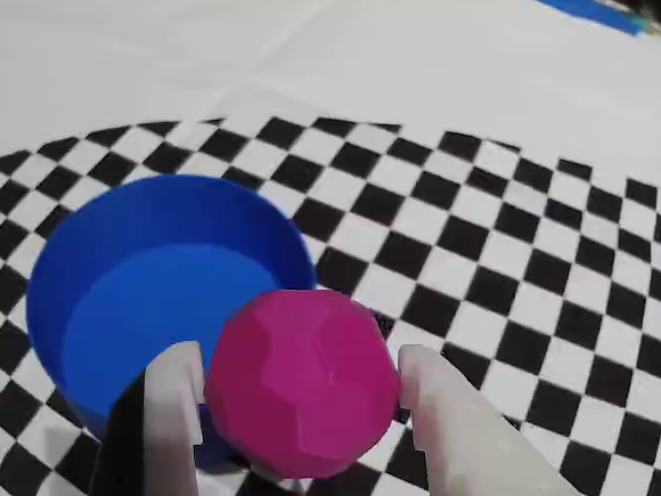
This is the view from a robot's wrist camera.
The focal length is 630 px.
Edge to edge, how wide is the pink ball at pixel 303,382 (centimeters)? around 3.8 centimeters
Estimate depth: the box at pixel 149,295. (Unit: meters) around 0.241 meters
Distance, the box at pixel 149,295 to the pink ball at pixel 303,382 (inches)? around 5.9 inches
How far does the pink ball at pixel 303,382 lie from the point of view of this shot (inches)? around 4.3 inches
